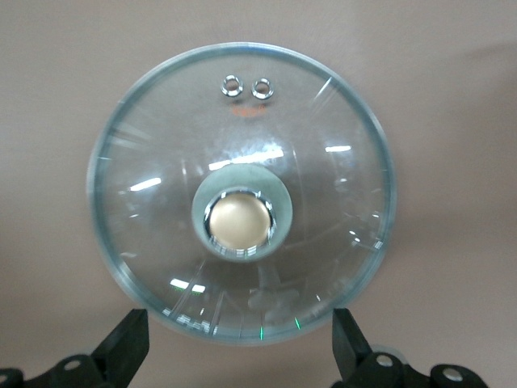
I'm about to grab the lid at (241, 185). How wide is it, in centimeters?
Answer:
Just about 24.1 cm.
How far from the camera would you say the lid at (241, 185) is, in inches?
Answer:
It's 7.8 in away.
